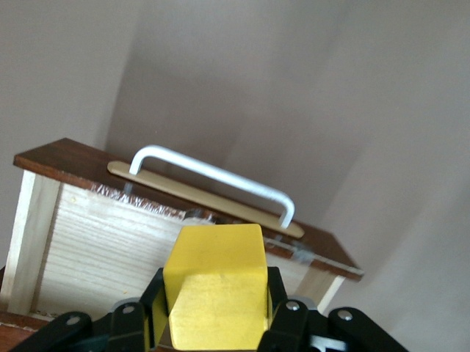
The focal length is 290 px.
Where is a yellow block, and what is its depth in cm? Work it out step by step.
Position in the image: (216, 268)
Opposite edges: (165, 288), (267, 286)
Span in the image = √((267 - 165)² + (288 - 286)²) = 102 px
Real span ≈ 4.8 cm
Distance = focal length · real span / span in the image = 290 · 4.8 / 102 = 13.6 cm
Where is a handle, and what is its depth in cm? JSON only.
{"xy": [162, 153], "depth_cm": 26.2}
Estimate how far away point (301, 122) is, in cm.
40.5
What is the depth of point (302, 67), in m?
0.377
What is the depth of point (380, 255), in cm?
50.0
